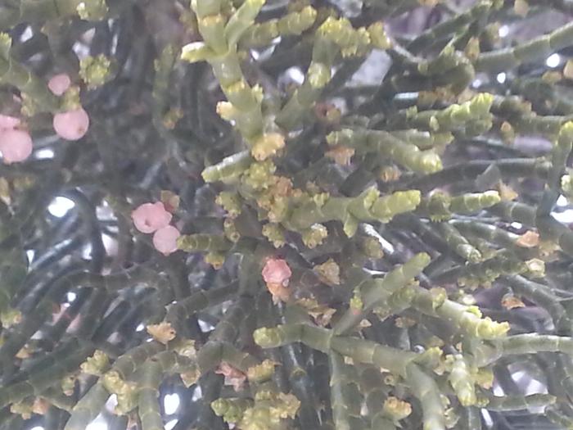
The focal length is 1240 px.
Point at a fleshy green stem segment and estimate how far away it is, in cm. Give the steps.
Pixel: (388, 148)
Endpoints: (331, 133), (441, 165)
Size in the image = √((441 - 331)² + (165 - 133)²) = 115 px
Physical size ≈ 1.3 cm
Depth = focal length × physical size / size in the image = 1240 × 1.3 / 115 = 14.0 cm
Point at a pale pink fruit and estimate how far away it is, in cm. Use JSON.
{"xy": [151, 217], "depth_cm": 15.8}
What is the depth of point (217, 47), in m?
0.125
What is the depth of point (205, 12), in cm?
12.3
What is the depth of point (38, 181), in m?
0.158
